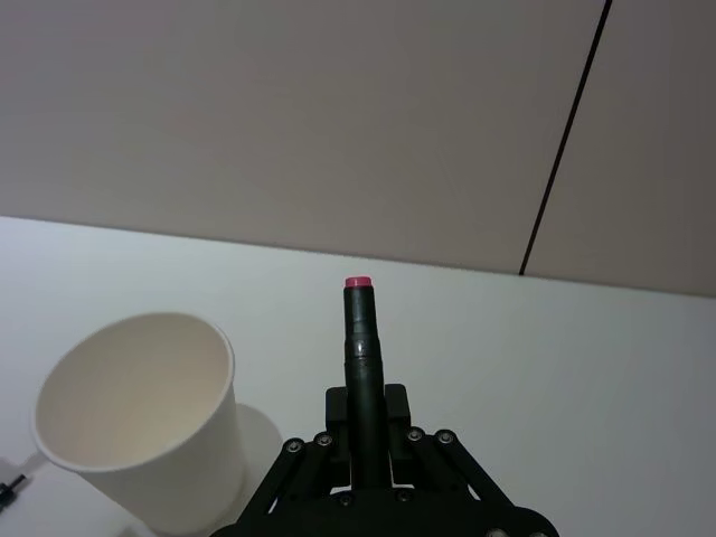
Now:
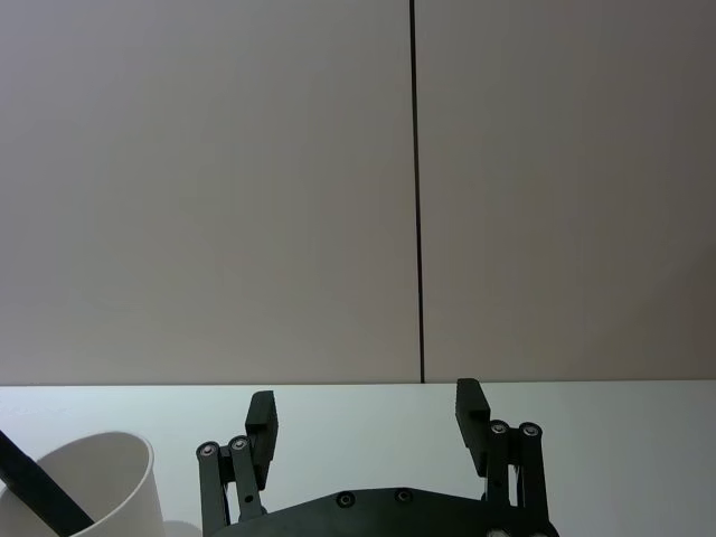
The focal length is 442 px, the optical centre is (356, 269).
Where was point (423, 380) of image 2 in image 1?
[522, 272]
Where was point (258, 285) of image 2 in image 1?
[342, 132]
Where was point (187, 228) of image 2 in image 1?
[253, 38]
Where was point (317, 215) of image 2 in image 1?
[443, 36]
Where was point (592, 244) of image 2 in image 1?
out of view
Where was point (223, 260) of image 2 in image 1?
[298, 90]
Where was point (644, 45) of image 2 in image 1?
out of view
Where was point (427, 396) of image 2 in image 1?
[529, 293]
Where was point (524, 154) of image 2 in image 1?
out of view
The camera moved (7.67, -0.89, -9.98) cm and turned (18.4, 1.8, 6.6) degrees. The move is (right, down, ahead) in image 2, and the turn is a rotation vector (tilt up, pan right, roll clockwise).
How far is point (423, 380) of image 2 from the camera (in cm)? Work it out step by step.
Same point in image 1: (522, 272)
Lens distortion: small
Without the rotation = (522, 272) rotated by (-18.4, -1.8, -6.6) degrees = (521, 398)
Shift in x = 521 - 423 = 98 px
Pixels from centre = 521 - 356 = 165 px
Depth = (focal length × move right - pixels from centre × move ahead) / shift = (442 × 7.67 - 165 × (-9.98)) / 98 = (3390.14 - (-1646.7)) / 98 = 5036.84 / 98 = 51.4 cm
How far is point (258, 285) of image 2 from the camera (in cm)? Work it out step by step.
Same point in image 1: (342, 132)
Lens distortion: small
Without the rotation = (342, 132) rotated by (-18.4, -1.8, -6.6) degrees = (322, 281)
Shift in x = 322 - 258 = 64 px
Pixels from centre = 322 - 356 = -34 px
Depth = (focal length × move right - pixels from centre × move ahead) / shift = (442 × 7.67 - (-34) × (-9.98)) / 64 = (3390.14 - 339.32) / 64 = 3050.82 / 64 = 47.7 cm
